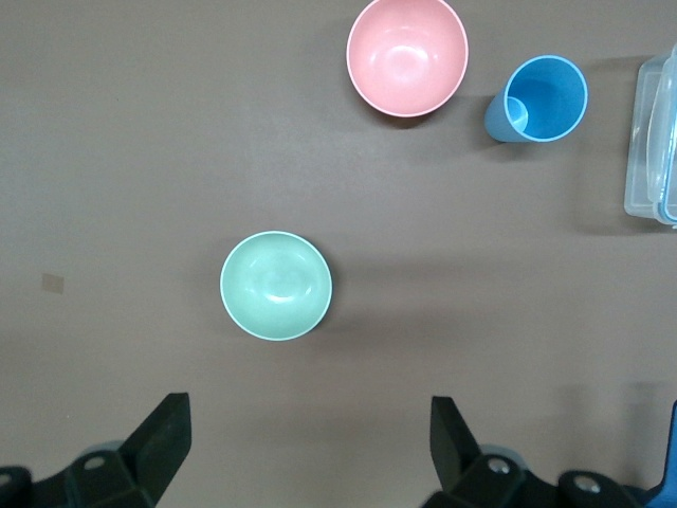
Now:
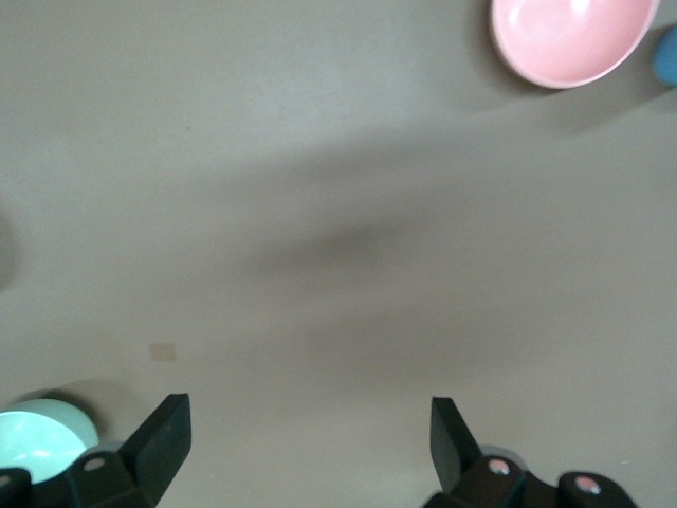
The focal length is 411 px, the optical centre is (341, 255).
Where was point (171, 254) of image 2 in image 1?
[81, 198]
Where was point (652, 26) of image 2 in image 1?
[482, 95]
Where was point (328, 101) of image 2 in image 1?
[229, 100]
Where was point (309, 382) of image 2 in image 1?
[173, 338]
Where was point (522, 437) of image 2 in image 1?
[357, 436]
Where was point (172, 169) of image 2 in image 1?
[97, 129]
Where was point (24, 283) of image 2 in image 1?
out of view
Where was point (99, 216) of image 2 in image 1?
[30, 155]
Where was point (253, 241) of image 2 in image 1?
[149, 201]
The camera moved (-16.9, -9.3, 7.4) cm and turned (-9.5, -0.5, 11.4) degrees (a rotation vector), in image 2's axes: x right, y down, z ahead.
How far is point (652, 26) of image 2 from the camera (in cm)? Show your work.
Match in image 1: (482, 95)
Lens distortion: small
Corrected for the turn = (482, 95) rotated by (9.5, 0.5, -11.4) degrees = (454, -19)
Parallax in x = 454 - 652 = -198 px
Pixels from centre = 454 - 341 = 113 px
Depth = (focal length * move right - pixels from centre * move ahead) / parallax = (411 * (-16.9) - 113 * 7.4) / (-198) = (-6945.9 - 836.2) / (-198) = -7782.1 / (-198) = 39.3 cm
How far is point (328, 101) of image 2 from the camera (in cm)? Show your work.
Match in image 1: (229, 100)
Lens distortion: small
Corrected for the turn = (229, 100) rotated by (9.5, 0.5, -11.4) degrees = (187, 45)
Parallax in x = 187 - 328 = -141 px
Pixels from centre = 187 - 341 = -154 px
Depth = (focal length * move right - pixels from centre * move ahead) / parallax = (411 * (-16.9) - (-154) * 7.4) / (-141) = (-6945.9 - (-1139.6)) / (-141) = -5806.3 / (-141) = 41.2 cm
